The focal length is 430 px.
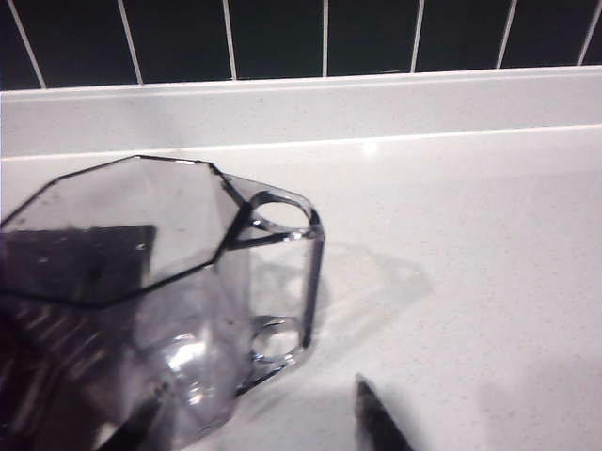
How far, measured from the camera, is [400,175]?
1.159 ft

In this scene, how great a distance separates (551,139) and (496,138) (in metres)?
0.050

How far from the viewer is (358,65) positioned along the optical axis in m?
0.367

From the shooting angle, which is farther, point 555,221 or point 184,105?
point 184,105

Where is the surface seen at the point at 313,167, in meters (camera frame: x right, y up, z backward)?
(0.006, 0.048, -0.364)

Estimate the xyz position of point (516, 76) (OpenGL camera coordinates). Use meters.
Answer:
(0.184, 0.130, -0.377)

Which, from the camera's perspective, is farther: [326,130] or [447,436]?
[326,130]

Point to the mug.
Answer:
(161,291)

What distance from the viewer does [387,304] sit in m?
0.242

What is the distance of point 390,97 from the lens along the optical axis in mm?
374

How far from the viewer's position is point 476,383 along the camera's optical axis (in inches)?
8.00

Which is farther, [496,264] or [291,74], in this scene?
[291,74]

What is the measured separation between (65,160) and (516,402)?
378mm

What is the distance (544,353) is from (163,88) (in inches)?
12.93

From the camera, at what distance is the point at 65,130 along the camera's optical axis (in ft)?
1.191

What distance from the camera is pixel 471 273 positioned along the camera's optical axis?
262 millimetres

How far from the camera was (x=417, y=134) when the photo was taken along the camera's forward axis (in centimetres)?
39.9

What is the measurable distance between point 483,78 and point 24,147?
401 millimetres
